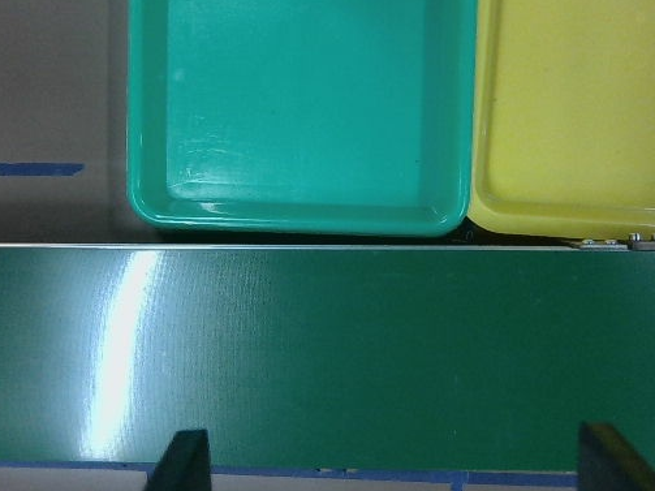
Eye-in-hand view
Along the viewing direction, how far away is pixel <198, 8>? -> The depth is 45.5 centimetres.
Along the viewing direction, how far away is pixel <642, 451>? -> The depth is 39.8 centimetres.
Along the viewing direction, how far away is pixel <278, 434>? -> The depth is 41.6 centimetres.
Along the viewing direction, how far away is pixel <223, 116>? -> The depth is 46.2 centimetres.
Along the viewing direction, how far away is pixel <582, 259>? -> The depth is 39.1 centimetres.
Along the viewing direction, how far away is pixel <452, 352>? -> The depth is 40.2 centimetres.
